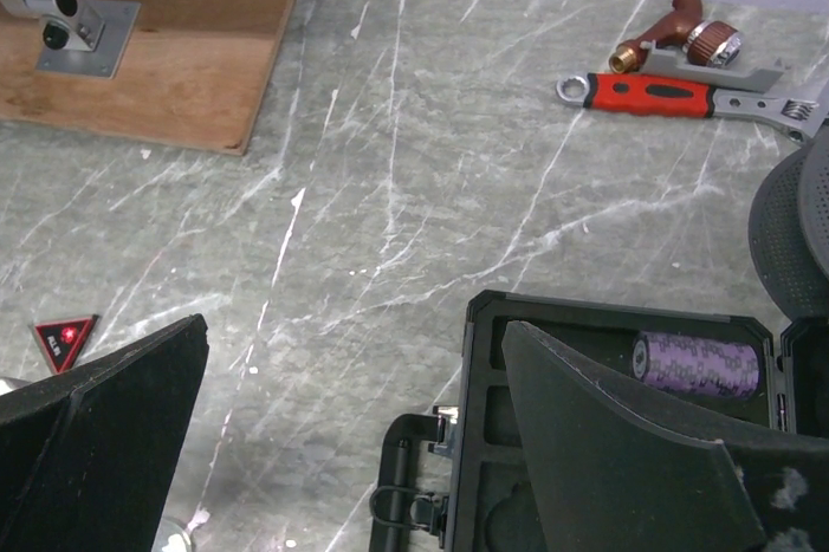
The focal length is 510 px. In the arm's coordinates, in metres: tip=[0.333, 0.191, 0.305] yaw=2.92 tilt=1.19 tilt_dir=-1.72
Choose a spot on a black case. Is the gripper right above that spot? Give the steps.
Black case: pixel (479, 517)
Where the gripper would land: (426, 396)
Error right in the picture: about 0.037 m
Error up in the picture: about -0.084 m
Picture right, in the arm's axes = (cos(yaw), sin(yaw)) = (cos(2.92), sin(2.92)) = (-0.976, 0.220)
Picture up, in the arm's axes = (-sin(yaw), cos(yaw)) = (-0.220, -0.976)
Move = error right * picture right + error up * picture up = 0.037 * (-0.976, 0.220) + (-0.084) * (-0.220, -0.976) = (-0.018, 0.090) m
New position = tip + move = (0.333, 0.191) + (-0.018, 0.090) = (0.315, 0.281) m
Length of the move = sqrt((-0.018)^2 + 0.090^2) = 0.092 m
Lined up (within 0.02 m)? 0.092 >= 0.02, so no
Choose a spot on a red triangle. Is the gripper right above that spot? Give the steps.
Red triangle: pixel (62, 336)
Where the gripper would land: (426, 396)
Error right in the picture: about -0.339 m
Error up in the picture: about 0.057 m
Picture right, in the arm's axes = (cos(yaw), sin(yaw)) = (cos(2.92), sin(2.92)) = (-0.976, 0.220)
Picture up, in the arm's axes = (-sin(yaw), cos(yaw)) = (-0.220, -0.976)
Move = error right * picture right + error up * picture up = -0.339 * (-0.976, 0.220) + 0.057 * (-0.220, -0.976) = (0.318, -0.130) m
New position = tip + move = (0.333, 0.191) + (0.318, -0.130) = (0.651, 0.061) m
Length of the move = sqrt(0.318^2 + (-0.130)^2) = 0.344 m
Lined up (within 0.02 m)? 0.344 >= 0.02, so no
